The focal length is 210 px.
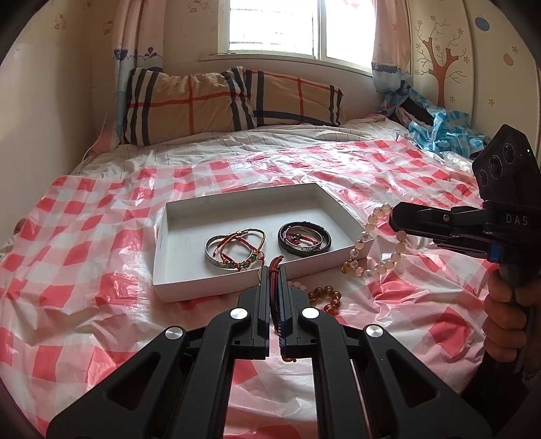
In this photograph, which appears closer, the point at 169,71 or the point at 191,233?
the point at 191,233

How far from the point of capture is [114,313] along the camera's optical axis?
0.527ft

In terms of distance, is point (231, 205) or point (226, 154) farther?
point (226, 154)

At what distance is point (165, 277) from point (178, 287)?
0.06 metres

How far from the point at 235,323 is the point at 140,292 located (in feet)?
0.65

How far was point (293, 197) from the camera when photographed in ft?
1.31

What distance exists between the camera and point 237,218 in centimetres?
35.2

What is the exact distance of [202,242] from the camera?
0.30m

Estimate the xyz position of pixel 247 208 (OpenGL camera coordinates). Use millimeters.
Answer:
(-39, 19, -377)

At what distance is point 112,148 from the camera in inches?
26.98

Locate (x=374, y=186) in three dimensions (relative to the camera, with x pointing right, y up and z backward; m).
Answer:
(0.231, 0.073, -0.414)

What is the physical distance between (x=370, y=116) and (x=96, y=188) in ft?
5.02

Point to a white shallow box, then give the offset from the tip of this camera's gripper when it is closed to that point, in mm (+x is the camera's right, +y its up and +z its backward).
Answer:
[189,216], offset (-139, 40, -219)

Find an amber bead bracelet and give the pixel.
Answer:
(326,297)

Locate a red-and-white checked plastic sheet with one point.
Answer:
(85, 270)

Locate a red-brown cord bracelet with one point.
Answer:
(274, 286)

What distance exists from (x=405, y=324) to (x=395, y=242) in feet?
0.49

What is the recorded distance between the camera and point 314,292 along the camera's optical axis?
0.23 metres

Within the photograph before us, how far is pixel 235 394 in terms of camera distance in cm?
11.5

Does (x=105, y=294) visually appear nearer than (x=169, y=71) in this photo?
Yes

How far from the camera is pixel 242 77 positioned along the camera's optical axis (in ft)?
2.85

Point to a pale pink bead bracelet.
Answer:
(382, 243)
